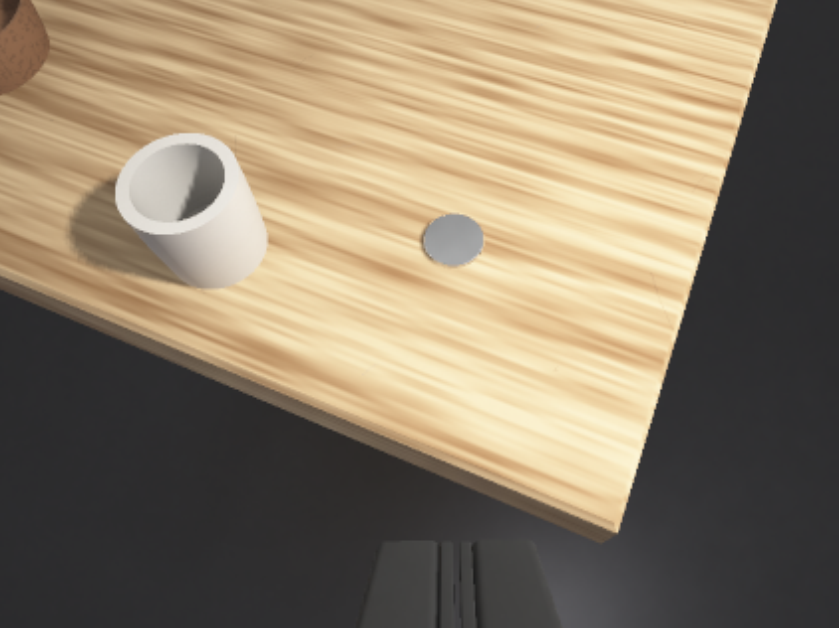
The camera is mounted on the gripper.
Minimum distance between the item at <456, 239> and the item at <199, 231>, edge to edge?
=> ~5.1 centimetres.
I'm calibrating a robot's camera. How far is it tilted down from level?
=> ~65 deg.
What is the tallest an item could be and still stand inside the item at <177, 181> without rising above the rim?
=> ~2.9 centimetres.
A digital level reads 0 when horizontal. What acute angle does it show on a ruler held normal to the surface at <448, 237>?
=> ~90 deg.
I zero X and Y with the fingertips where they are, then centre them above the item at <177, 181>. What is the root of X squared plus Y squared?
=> ~13.1 centimetres.
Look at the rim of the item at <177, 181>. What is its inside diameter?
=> ~2.7 centimetres.
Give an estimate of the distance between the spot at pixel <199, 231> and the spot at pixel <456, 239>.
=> ~7.8 centimetres.
